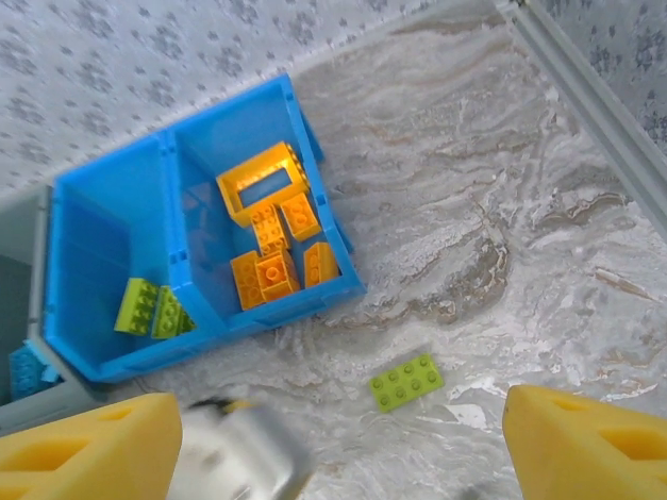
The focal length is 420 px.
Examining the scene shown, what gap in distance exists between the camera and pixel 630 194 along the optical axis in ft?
1.34

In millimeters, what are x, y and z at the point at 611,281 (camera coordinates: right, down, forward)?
(259, 29, 383)

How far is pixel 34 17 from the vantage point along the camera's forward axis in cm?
49.3

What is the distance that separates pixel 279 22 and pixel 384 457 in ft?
1.82

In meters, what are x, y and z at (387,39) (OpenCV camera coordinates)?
(0.076, -0.296, 0.581)

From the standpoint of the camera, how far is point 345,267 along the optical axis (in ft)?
1.26

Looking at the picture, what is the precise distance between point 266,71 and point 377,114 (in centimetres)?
21.0

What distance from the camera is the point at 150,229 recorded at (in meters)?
0.56

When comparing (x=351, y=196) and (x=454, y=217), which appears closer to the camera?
(x=454, y=217)

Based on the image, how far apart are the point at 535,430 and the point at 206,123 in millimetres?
461

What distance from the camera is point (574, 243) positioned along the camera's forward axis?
1.328 ft

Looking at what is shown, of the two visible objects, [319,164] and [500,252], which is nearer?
[500,252]

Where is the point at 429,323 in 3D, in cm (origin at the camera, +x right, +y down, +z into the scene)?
(9.6, 7.4, 41.5)

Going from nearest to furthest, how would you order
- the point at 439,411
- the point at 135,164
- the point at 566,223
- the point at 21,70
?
1. the point at 439,411
2. the point at 566,223
3. the point at 135,164
4. the point at 21,70

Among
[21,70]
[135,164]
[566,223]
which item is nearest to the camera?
[566,223]

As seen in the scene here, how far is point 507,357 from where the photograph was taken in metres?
0.38

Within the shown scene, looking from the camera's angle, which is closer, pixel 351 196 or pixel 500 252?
pixel 500 252

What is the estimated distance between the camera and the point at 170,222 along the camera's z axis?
411 millimetres

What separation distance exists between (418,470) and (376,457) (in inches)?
1.55

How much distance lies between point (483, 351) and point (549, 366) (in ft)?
0.19

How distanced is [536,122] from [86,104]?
2.005ft

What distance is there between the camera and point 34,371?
496 millimetres

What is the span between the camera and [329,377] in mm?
422
